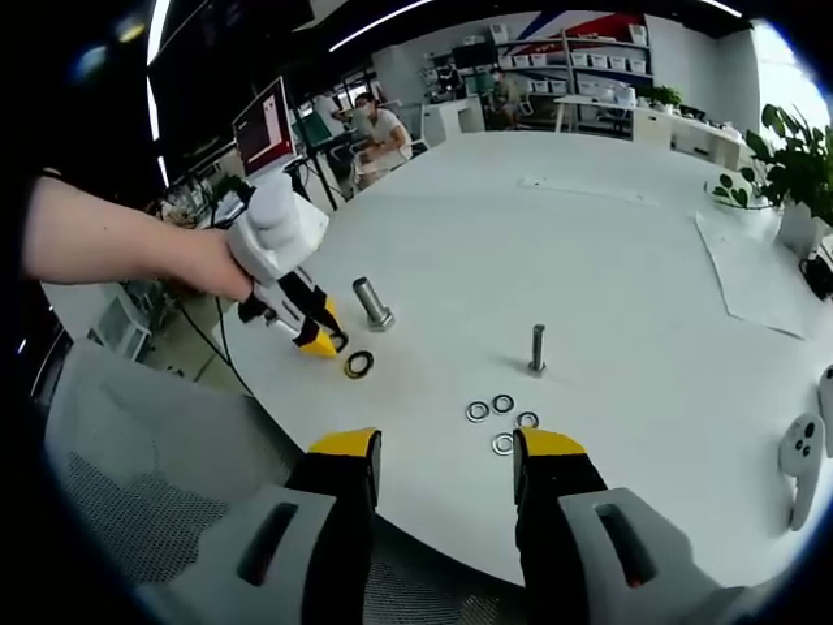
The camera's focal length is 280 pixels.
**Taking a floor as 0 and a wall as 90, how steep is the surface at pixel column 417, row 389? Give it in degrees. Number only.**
0

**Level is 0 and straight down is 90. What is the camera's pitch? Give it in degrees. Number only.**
43

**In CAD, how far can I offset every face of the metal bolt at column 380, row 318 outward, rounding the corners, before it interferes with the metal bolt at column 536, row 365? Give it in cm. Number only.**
16.0

